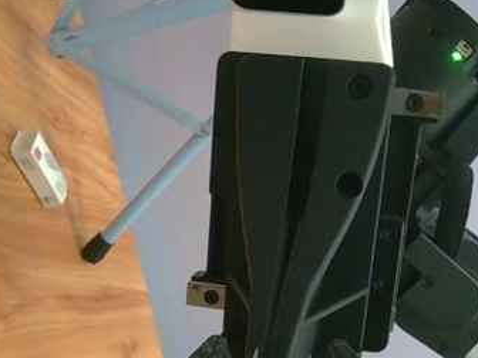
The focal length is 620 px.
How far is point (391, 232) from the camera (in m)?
0.22
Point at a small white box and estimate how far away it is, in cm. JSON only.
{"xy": [33, 156], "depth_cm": 45.4}
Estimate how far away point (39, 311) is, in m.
0.44
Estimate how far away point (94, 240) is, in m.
0.55
